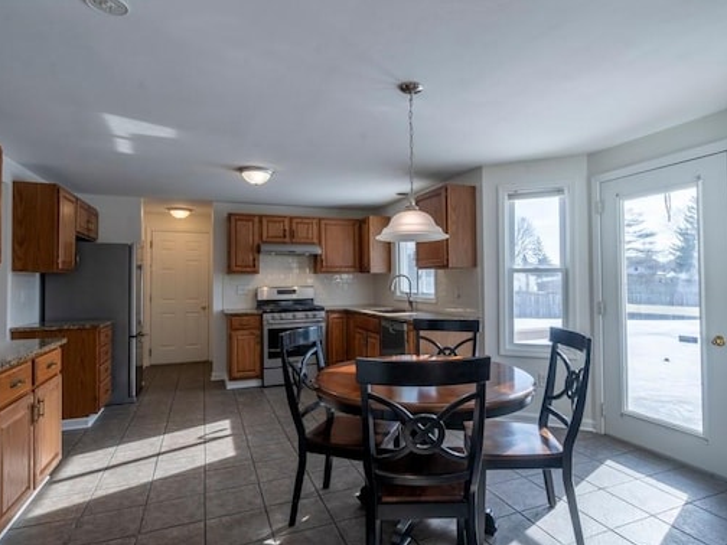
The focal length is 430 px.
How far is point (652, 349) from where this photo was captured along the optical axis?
3111 mm

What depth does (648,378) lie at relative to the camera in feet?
10.3

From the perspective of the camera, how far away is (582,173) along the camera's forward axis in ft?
11.9

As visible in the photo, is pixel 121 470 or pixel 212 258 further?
pixel 212 258

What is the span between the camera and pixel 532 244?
3.87m

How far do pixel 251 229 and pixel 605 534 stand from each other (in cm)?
483

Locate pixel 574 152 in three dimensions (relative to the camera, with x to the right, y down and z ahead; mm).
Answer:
(1775, -1008, 3564)

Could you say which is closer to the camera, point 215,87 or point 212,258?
point 215,87

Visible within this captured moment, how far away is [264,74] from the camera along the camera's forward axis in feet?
7.58

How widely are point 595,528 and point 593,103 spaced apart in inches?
95.0

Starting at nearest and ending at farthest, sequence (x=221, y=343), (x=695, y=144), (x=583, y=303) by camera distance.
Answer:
(x=695, y=144), (x=583, y=303), (x=221, y=343)

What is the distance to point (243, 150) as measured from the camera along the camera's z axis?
3.62 meters

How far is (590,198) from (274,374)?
3.96m

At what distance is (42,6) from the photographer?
178 cm

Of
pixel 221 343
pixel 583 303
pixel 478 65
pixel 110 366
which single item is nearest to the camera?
pixel 478 65

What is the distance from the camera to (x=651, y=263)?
122 inches

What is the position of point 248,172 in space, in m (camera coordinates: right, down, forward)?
(-1.06, -0.93, 4.09)

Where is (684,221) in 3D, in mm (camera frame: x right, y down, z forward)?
(2227, -354, 2904)

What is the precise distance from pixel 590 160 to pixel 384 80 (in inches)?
86.5

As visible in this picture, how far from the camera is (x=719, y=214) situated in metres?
2.69

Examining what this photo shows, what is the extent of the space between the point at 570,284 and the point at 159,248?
5922mm

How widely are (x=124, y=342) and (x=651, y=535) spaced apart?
4.65 meters
